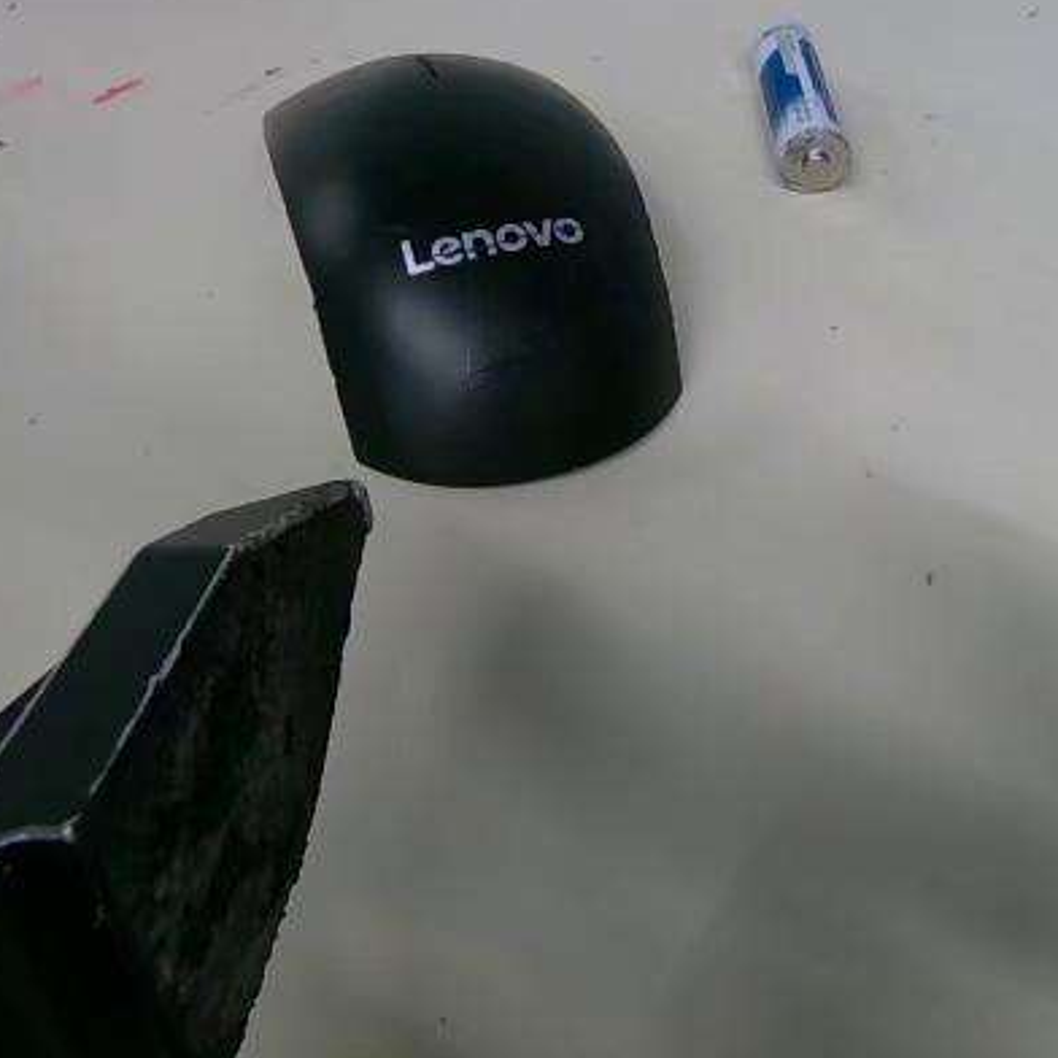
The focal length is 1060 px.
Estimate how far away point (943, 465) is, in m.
0.145
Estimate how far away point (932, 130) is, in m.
0.206
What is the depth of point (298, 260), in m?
0.171
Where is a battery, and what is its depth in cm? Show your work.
Position in the image: (811, 152)
Endpoints: (767, 119), (831, 97)
Apparent size = √((831 - 767)² + (119 - 97)²) = 68 px
Actual size ≈ 1.3 cm
Distance = focal length · actual size / apparent size = 1060 · 1.3 / 68 = 20.3 cm
